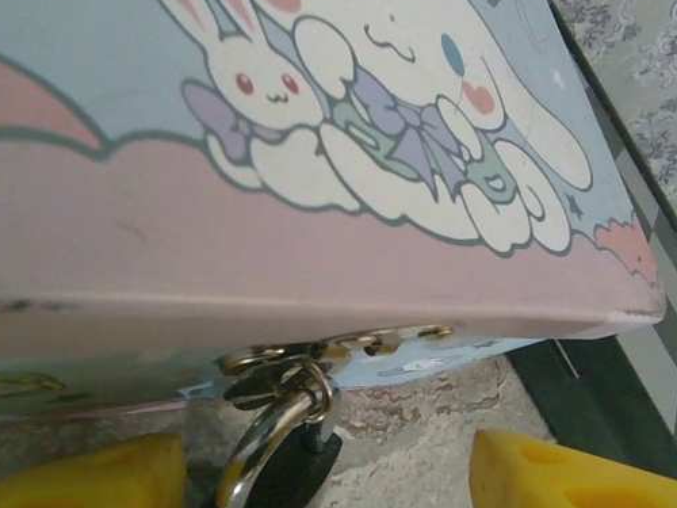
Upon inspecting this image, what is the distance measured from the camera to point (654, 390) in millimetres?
190

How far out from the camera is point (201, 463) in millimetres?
109

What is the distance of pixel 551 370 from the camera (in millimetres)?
200

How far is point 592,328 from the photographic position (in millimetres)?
94

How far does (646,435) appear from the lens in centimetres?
18.9

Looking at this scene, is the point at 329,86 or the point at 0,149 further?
the point at 329,86

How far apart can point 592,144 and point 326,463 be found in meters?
0.091

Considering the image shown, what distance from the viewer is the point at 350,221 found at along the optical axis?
0.053m

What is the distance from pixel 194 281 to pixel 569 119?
105 millimetres

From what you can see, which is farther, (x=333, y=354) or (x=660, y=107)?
(x=660, y=107)

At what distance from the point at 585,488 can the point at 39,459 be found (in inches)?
3.44

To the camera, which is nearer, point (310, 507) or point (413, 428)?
point (310, 507)

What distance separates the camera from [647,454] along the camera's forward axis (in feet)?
0.625

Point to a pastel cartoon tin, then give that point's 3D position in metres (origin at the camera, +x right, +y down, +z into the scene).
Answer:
(285,179), at (-0.005, -0.007, 0.049)

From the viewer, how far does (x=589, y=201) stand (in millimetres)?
107

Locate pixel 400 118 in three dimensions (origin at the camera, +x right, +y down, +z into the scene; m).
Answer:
(0.008, -0.017, 0.068)

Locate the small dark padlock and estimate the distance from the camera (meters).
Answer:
(272, 488), 0.089 meters

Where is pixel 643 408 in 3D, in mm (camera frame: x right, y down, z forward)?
(106, 54, 186)

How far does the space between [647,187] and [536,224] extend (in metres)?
0.262
